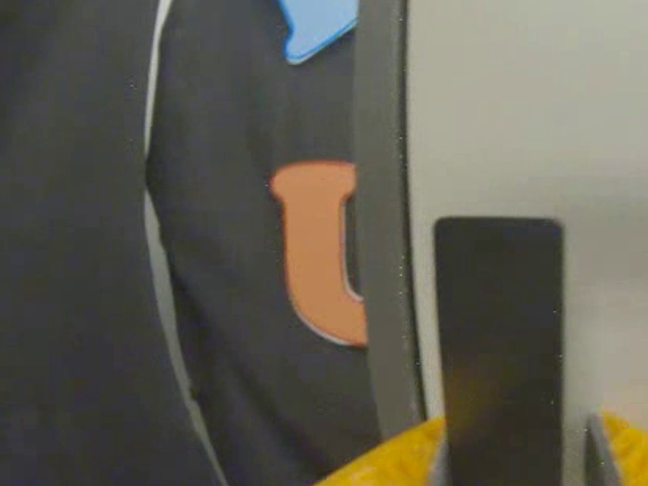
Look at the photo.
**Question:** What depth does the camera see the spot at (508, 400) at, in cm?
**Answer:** 11.6 centimetres

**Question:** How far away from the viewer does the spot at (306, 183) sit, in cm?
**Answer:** 84.6 centimetres

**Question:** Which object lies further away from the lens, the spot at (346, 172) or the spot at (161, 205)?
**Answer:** The spot at (161, 205)

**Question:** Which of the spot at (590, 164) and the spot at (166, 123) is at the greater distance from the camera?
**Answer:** The spot at (166, 123)

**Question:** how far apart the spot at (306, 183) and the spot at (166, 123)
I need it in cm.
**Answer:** 36.2 centimetres

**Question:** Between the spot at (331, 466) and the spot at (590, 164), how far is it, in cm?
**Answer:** 85.8 centimetres

